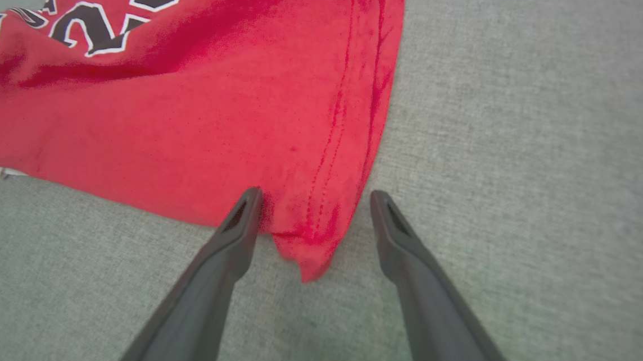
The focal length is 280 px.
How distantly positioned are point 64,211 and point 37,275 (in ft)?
0.108

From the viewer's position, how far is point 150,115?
14.2 centimetres

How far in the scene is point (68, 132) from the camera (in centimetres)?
14.5

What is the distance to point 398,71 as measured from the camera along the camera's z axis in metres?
0.137

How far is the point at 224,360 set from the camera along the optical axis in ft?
0.322

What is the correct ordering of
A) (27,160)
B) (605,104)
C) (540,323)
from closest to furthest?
(540,323) → (605,104) → (27,160)

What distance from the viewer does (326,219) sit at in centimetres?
10.8

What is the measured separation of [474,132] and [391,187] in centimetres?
4.3

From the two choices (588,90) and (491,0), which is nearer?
(588,90)

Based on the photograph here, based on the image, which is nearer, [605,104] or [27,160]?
[605,104]

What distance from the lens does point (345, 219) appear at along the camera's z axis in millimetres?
106

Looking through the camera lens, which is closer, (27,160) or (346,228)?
(346,228)

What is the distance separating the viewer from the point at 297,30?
155mm

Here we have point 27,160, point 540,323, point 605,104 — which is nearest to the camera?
point 540,323

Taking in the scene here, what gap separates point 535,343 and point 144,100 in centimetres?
19.8

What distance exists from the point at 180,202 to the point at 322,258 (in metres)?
0.072

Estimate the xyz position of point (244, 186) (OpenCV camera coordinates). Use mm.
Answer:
(-34, 3, 122)

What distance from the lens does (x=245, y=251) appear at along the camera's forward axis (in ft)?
0.277

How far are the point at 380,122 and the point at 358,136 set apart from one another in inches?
0.44

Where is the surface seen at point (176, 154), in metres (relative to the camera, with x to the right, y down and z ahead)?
(-0.071, -0.013, 0.133)

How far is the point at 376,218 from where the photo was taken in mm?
96

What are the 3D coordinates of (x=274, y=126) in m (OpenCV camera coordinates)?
(-0.022, -0.026, 0.131)

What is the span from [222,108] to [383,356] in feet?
0.419
